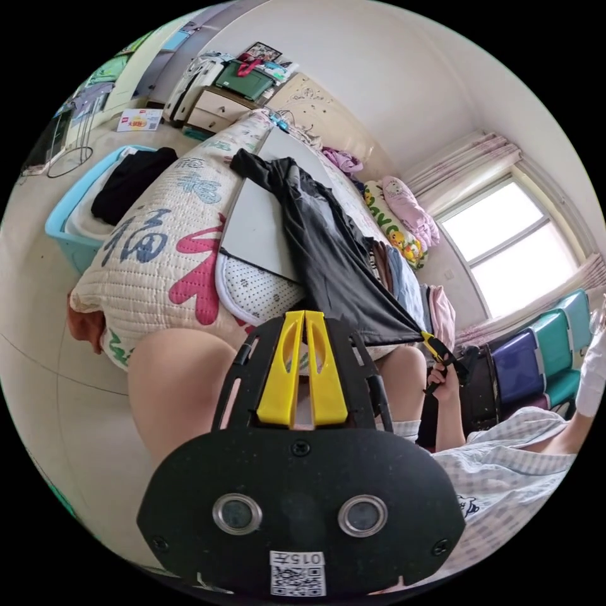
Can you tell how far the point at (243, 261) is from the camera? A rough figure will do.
25 cm
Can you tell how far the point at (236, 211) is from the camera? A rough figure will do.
28 cm
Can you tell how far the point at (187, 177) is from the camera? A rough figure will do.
25 cm
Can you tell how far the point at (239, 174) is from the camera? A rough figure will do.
37 cm
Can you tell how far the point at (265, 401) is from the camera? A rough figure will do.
7 cm
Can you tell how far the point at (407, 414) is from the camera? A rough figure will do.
47 cm
